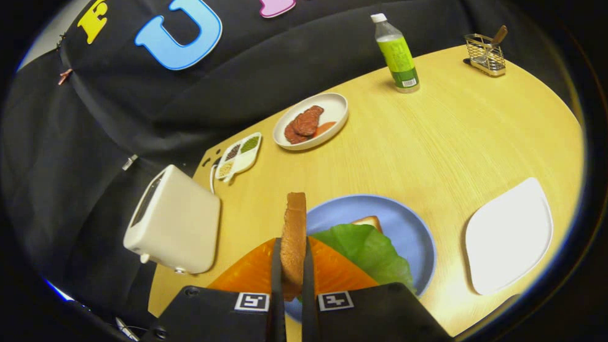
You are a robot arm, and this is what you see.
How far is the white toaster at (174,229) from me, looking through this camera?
Roughly 284 mm

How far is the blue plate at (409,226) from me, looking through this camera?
Roughly 206 mm

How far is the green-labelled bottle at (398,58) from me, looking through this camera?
Roughly 313 mm

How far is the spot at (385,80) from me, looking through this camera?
Roughly 470 mm

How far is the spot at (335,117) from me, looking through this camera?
Roughly 459 mm

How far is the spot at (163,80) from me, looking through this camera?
Roughly 551 mm

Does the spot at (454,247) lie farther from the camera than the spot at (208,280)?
No

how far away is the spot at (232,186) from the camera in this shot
Roughly 486 mm

